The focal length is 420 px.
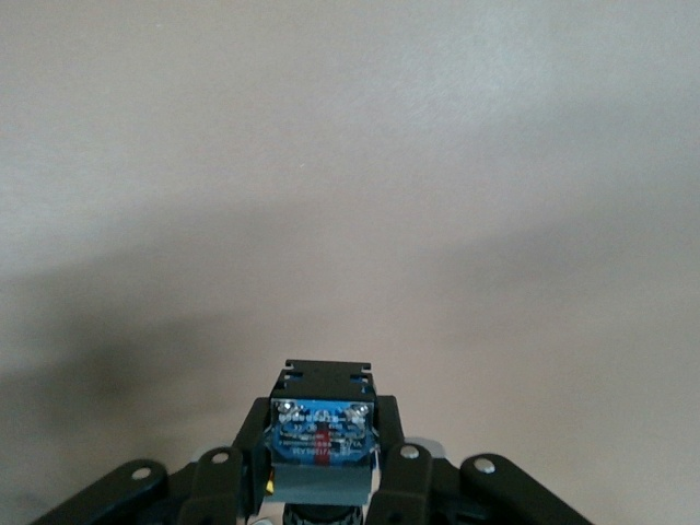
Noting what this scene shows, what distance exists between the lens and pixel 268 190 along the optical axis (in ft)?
1.025

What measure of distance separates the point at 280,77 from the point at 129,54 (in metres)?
0.100

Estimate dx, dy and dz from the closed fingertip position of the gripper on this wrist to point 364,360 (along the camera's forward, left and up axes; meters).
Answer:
(0.192, -0.021, -0.021)

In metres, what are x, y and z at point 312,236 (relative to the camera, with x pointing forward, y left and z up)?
(0.325, 0.031, 0.021)

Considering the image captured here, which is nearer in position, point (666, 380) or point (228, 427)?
point (228, 427)

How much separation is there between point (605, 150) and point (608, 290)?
0.119 meters

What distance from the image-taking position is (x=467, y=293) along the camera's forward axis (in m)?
0.350

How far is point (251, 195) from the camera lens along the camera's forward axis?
31.2 centimetres

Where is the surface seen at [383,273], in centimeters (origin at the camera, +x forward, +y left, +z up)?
(33.8, -2.4, -0.8)

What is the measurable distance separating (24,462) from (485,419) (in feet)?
1.291

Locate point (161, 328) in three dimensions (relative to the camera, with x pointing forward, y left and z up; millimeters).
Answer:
(331, 150, -51)

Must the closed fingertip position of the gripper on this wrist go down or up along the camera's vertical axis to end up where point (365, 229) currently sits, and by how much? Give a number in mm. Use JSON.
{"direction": "up", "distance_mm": 87}

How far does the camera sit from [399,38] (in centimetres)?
29.4

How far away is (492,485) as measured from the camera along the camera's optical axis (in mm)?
100

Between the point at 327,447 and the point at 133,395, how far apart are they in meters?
0.276

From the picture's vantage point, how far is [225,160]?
304 mm

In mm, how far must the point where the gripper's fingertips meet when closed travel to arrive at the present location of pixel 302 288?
178

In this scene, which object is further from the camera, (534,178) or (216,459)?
(534,178)

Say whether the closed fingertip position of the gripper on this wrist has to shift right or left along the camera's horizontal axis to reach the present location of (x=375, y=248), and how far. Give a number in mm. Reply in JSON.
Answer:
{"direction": "right", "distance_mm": 29}

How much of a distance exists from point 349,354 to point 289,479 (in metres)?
0.222

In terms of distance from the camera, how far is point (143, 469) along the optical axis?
10.7 centimetres

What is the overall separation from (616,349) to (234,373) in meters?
0.336

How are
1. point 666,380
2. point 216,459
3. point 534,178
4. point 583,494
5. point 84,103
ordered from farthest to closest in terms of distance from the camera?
point 583,494 > point 666,380 > point 534,178 > point 84,103 > point 216,459

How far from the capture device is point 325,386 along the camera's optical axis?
14.2 centimetres

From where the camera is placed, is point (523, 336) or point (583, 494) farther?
point (583, 494)

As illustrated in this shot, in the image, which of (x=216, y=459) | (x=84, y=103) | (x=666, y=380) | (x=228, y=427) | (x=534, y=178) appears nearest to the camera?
(x=216, y=459)

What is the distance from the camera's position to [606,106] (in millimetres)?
320
